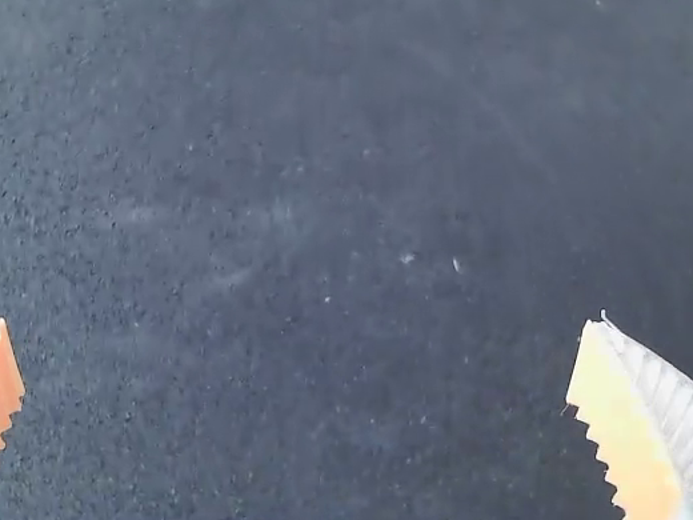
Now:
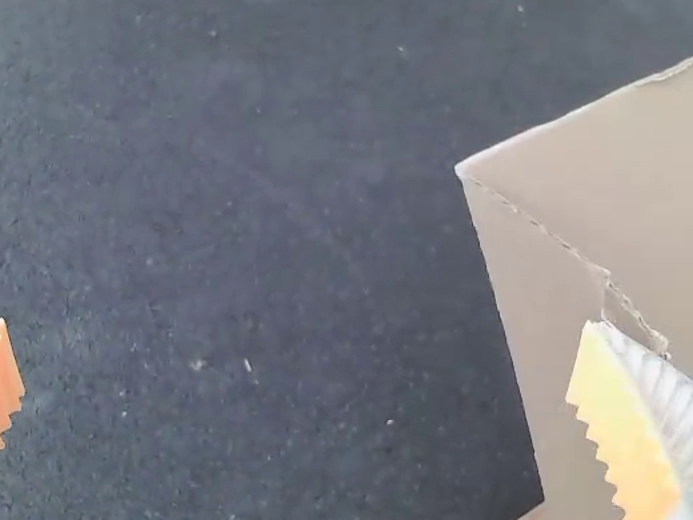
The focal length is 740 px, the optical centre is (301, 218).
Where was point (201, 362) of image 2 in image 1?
[411, 256]
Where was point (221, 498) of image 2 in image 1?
[416, 396]
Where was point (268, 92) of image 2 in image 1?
[482, 17]
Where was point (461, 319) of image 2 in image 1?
[645, 251]
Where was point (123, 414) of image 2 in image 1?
[326, 299]
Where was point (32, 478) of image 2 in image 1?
[215, 359]
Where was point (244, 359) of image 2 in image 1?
[452, 257]
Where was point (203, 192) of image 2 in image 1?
[420, 96]
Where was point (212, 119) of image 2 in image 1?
[430, 32]
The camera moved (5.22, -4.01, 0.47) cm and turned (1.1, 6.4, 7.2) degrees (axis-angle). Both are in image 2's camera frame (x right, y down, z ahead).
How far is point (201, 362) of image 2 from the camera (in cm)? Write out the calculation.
In image 1: (411, 256)
Lens distortion: small
Without the rotation = (411, 256) rotated by (-1.1, -6.4, -7.2) degrees = (333, 261)
Parallax in x = 333 − 201 = 132 px
Pixels from centre = 333 − 301 = 32 px
Depth = (focal length × move right − pixels from centre × move ahead) / parallax = (740 × 5.22 − 32 × 0.47) / 132 = (3862.8 − 15.04) / 132 = 3847.76 / 132 = 29.1 cm
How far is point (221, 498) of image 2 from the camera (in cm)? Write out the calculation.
In image 1: (416, 396)
Lens distortion: too large to triangulate
Estimated depth ≈ 26.4 cm
